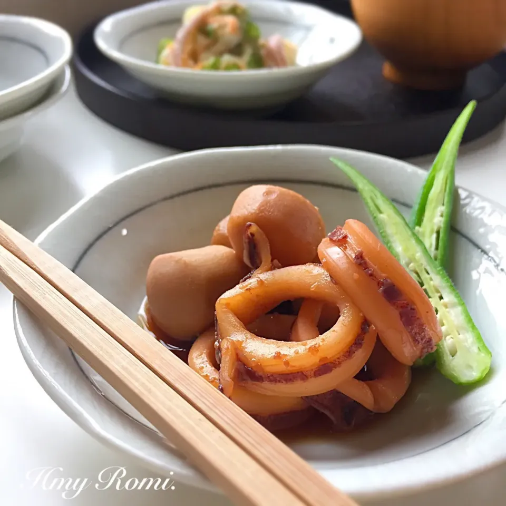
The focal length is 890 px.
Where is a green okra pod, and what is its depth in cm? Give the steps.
Location: (439, 199)
Opposite edges: (416, 363), (473, 100)
Span in the image = sqrt((473 - 416)**2 + (363 - 100)**2) = 269 px
True span ~ 9.8 cm
Distance from the camera = focal length * true span / span in the image = 890 * 9.8 / 269 = 32.4 cm
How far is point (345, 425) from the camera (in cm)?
27.3
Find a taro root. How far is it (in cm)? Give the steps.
Location: (190, 288)
Opposite edges: (154, 321), (232, 250)
Span in the image = sqrt((232 - 154)**2 + (321 - 250)**2) = 105 px
True span ~ 3.6 cm
Distance from the camera = focal length * true span / span in the image = 890 * 3.6 / 105 = 30.5 cm
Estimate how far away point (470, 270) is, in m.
0.302
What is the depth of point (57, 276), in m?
0.273
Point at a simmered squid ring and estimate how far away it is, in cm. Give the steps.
Location: (278, 351)
Opposite edges: (221, 333), (363, 316)
Span in the image = sqrt((363 - 221)**2 + (333 - 316)**2) = 143 px
True span ~ 4.3 cm
Distance from the camera = focal length * true span / span in the image = 890 * 4.3 / 143 = 26.8 cm
